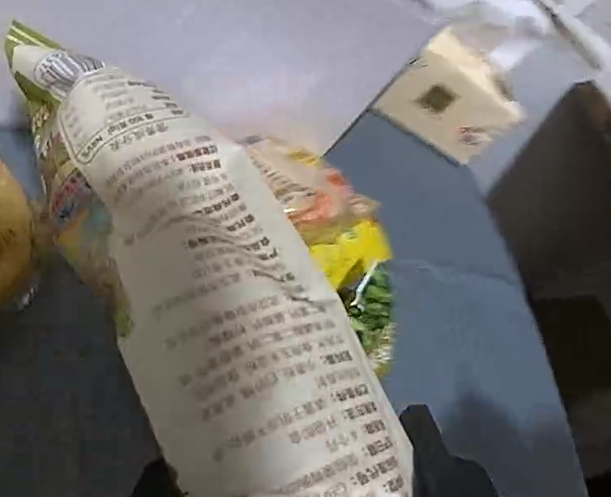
Checking: how far is the point at x=610, y=293 from my camera right now?
[A] 1.04 m [B] 0.52 m
A
The point at x=258, y=336 is less than 0.2 m from camera, true?
[A] No [B] Yes
B
From this vantage point, how far off is the point at x=595, y=182?
[A] 6.61 m [B] 1.64 m [C] 3.29 m [D] 0.82 m
D
What is the distance between the point at x=258, y=336 and the point at x=395, y=282, measured point to point?
[A] 0.21 m [B] 0.40 m [C] 0.11 m [D] 0.06 m
A
Which is farther away in this picture, the point at x=224, y=316 or the point at x=395, y=282?
[A] the point at x=224, y=316 [B] the point at x=395, y=282
B
What depth does the camera see the point at x=261, y=227 at?
[A] 0.11 m [B] 0.05 m
A
What's the camera's distance to the point at x=55, y=201?
[A] 0.12 m [B] 0.08 m
A
How far is it from the point at x=261, y=227 over to the point at x=224, y=316?
[A] 0.03 m [B] 0.01 m
A
